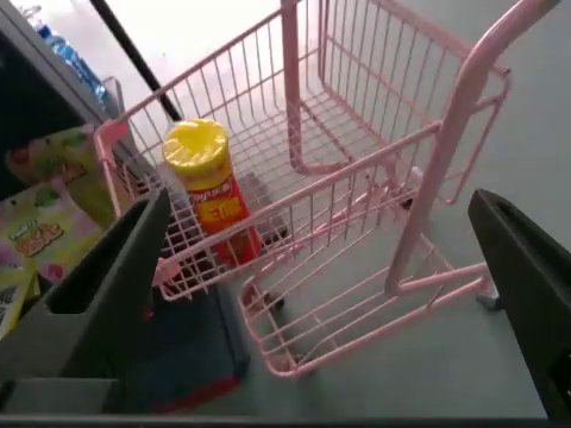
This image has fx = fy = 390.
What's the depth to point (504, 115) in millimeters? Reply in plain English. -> Seen from the camera, point (504, 115) lies at a depth of 1292 millimetres.
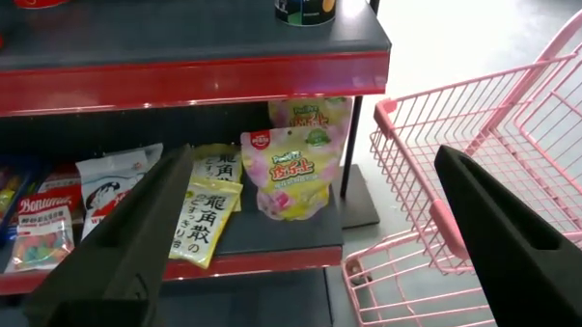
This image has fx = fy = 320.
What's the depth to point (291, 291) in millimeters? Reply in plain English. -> Seen from the camera, point (291, 291) lies at a depth of 922 millimetres.
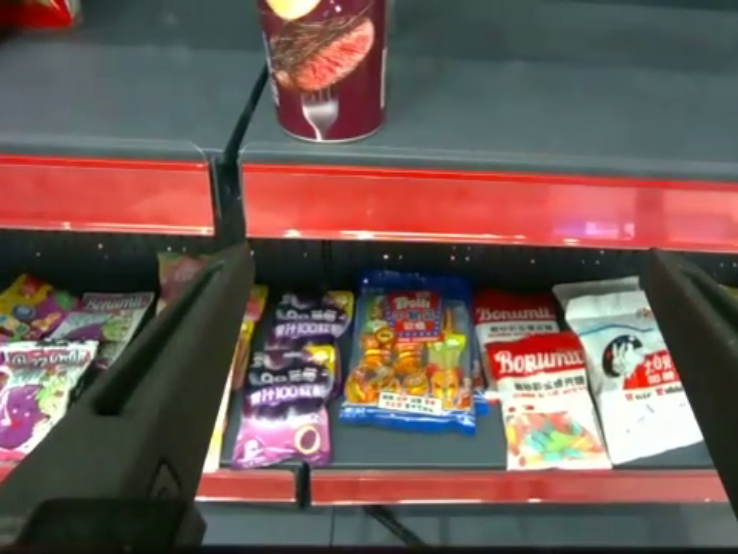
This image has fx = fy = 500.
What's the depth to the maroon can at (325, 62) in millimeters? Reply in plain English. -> Seen from the camera, the maroon can at (325, 62) lies at a depth of 256 millimetres.
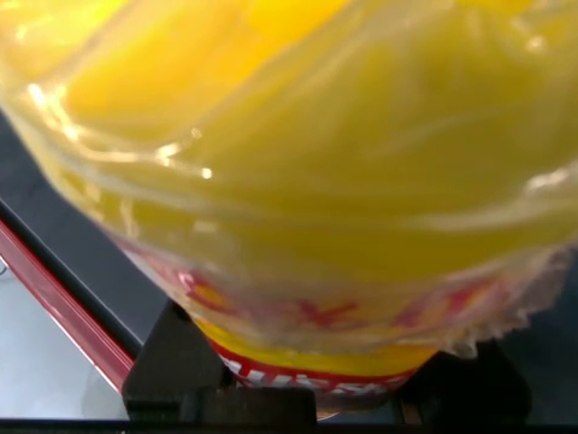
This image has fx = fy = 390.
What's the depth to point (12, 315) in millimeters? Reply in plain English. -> Seen from the camera, point (12, 315) lies at a depth of 1185 millimetres.
